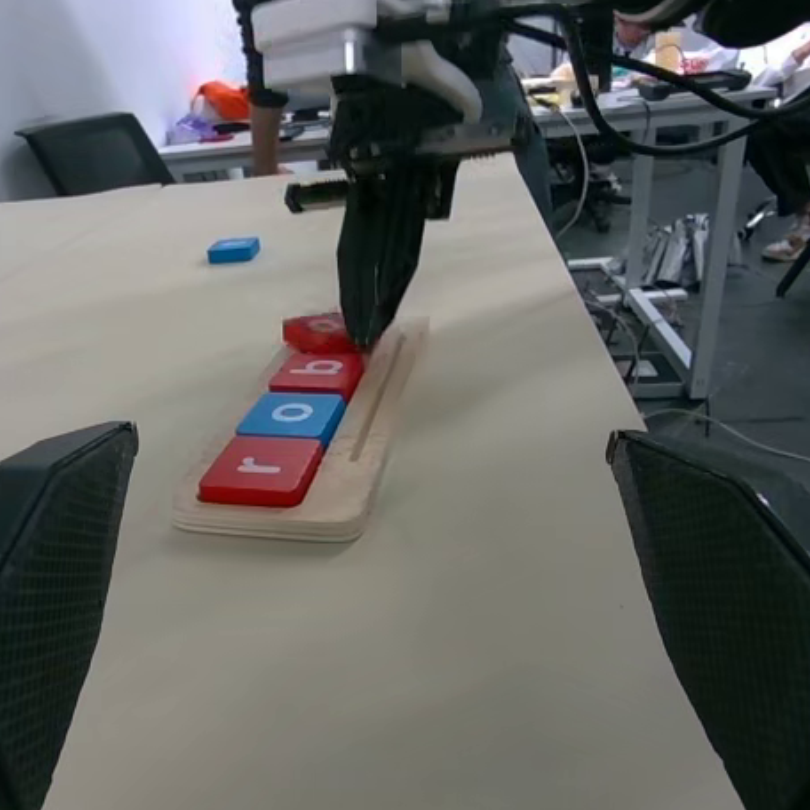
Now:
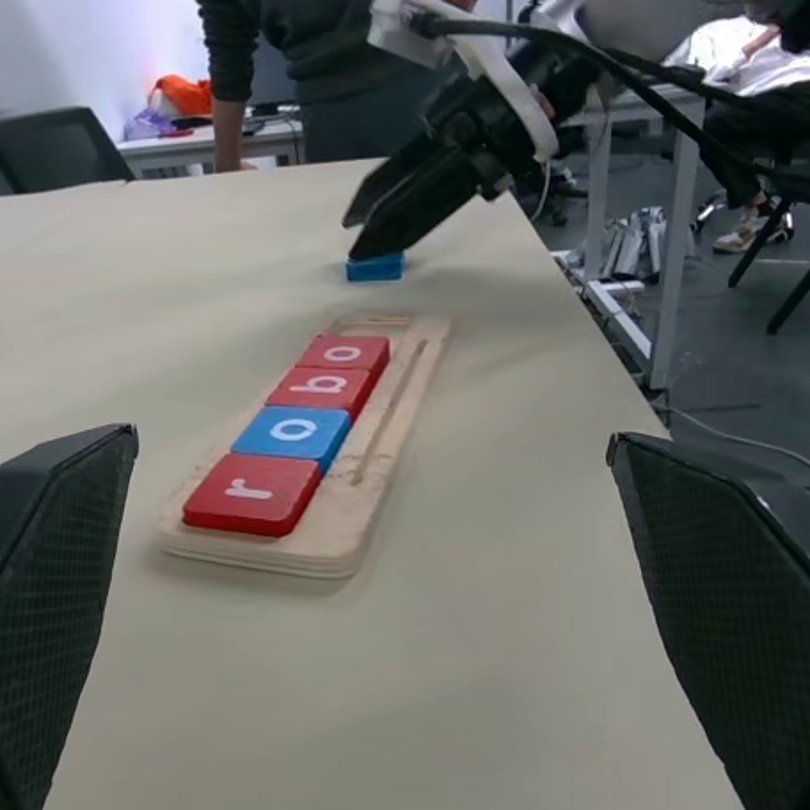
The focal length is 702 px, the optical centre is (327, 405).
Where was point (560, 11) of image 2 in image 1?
moved
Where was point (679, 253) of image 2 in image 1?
[721, 260]
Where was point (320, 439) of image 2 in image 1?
[317, 420]
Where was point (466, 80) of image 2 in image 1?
moved
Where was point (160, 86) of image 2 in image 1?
[203, 92]
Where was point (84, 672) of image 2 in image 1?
on the gripper
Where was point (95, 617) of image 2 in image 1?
on the gripper
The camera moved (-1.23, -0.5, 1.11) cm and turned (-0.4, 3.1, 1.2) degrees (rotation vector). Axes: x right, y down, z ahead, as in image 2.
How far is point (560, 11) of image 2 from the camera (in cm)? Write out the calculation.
Same point in image 1: it moved, so can't triangulate
Depth ≈ 31.1 cm
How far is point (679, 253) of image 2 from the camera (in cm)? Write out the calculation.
Same point in image 1: (721, 260)
Lens distortion: small
Corrected for the turn = (721, 260) rotated by (0.4, -3.1, -1.2) degrees = (670, 251)
Shift in x = 670 - 679 = -9 px, too small to triangulate
Depth ≈ 151.1 cm
